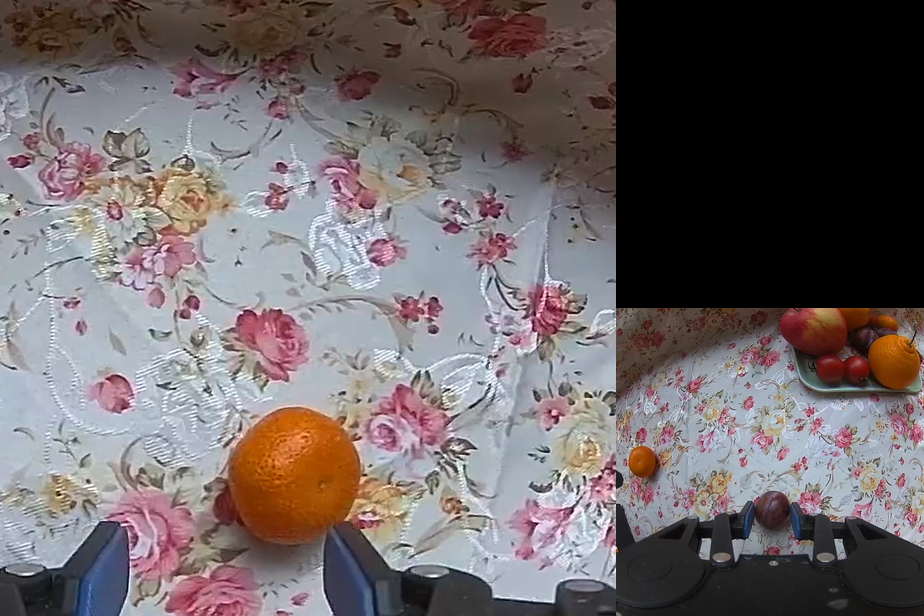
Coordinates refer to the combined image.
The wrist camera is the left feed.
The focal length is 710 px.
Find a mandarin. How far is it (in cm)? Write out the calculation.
Pixel: (294, 475)
Edges: (294, 407), (294, 545)
Span in pixels = 545 - 407 = 138 px
Real span ≈ 4.0 cm
Depth = focal length · real span / span in pixels = 710 · 4.0 / 138 = 20.6 cm
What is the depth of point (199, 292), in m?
0.237
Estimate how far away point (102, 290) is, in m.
0.234
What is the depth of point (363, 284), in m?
0.243
